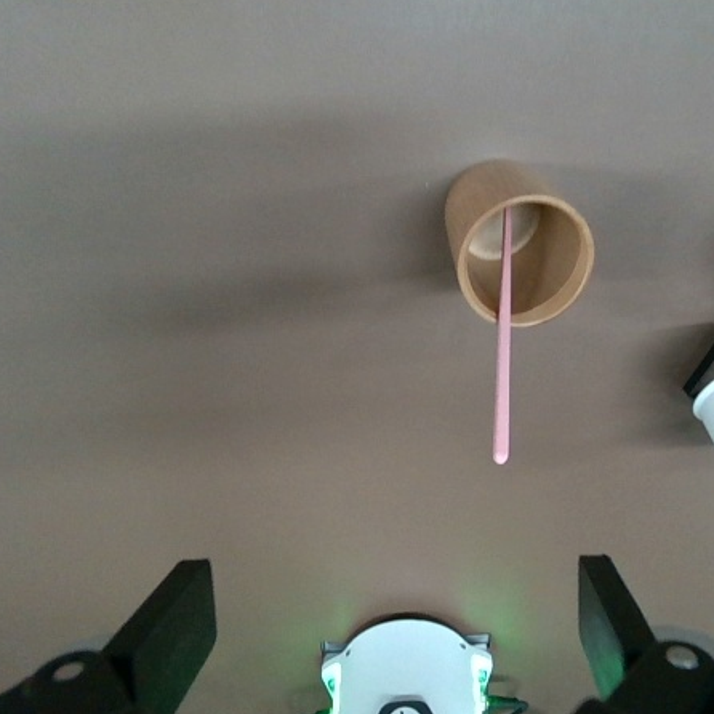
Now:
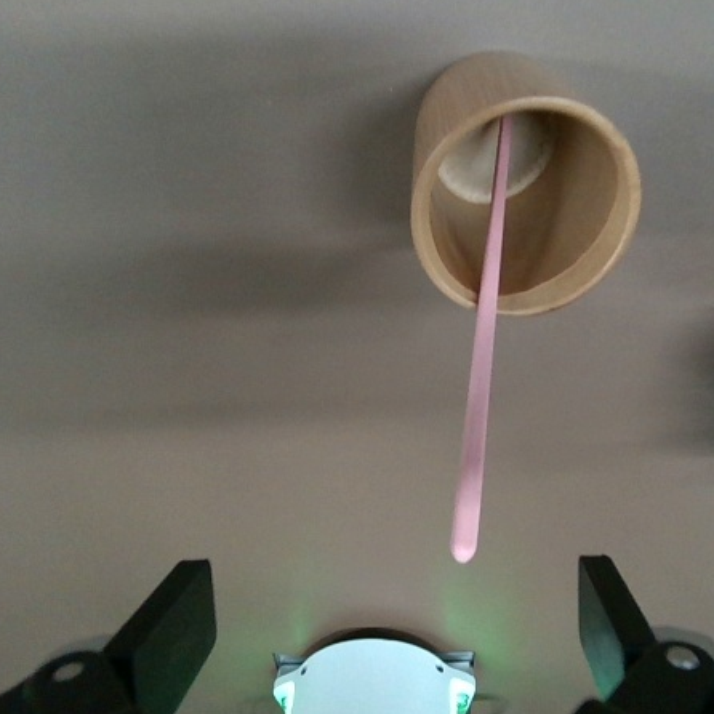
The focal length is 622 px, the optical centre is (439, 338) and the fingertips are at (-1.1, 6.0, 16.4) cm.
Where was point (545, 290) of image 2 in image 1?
[539, 310]
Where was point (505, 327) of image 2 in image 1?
[515, 336]
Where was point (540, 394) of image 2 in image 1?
[536, 400]
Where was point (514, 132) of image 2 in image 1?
[514, 214]
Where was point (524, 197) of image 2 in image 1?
[521, 254]
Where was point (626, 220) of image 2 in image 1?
[586, 265]
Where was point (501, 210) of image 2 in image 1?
[509, 262]
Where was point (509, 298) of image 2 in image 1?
[517, 316]
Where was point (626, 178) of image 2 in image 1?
[585, 240]
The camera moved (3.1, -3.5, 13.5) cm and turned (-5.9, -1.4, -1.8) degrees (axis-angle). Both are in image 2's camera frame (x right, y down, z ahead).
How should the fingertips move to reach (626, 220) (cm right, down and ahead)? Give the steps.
Same point in image 1: (586, 265)
Lens distortion: small, but the parallax is too slight for a reliable depth
Depth by eye ≈ 21.7 cm
Right of the camera = (x − centre x) × depth / focal length = (626 − 439) × 21.7 / 622 = 6.5 cm
Down from the camera = (y − centre y) × depth / focal length = (220 − 338) × 21.7 / 622 = -4.1 cm
Offset = (right, down, depth) − fingertips = (6.5, -4.1, 21.7) − (-1.1, 6.0, 16.4) = (7.6, -10.1, 5.3) cm
Between the fingers? no
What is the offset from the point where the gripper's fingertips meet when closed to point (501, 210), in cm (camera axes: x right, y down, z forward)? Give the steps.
Same point in image 1: (509, 262)
Lens distortion: small
Corrected for the turn = (509, 262) rotated by (5.9, 1.4, 1.8) degrees = (529, 198)
Disparity in x = 529 − 501 = 28 px
Pixels from centre = 529 − 439 = 90 px
Depth = (focal length × move right − pixels from centre × move ahead) / disparity = (622 × 3.1 − 90 × 13.5) / 28 = (1928.2 − 1215) / 28 = 713.2 / 28 = 25.5 cm
Right of the camera = (x − centre x) × depth / focal length = (501 − 439) × 25.5 / 622 = 2.5 cm
Down from the camera = (y − centre y) × depth / focal length = (210 − 338) × 25.5 / 622 = -5.2 cm
Offset = (right, down, depth) − fingertips = (2.5, -5.2, 25.5) − (-1.1, 6.0, 16.4) = (3.6, -11.2, 9.1) cm
Between the fingers? no
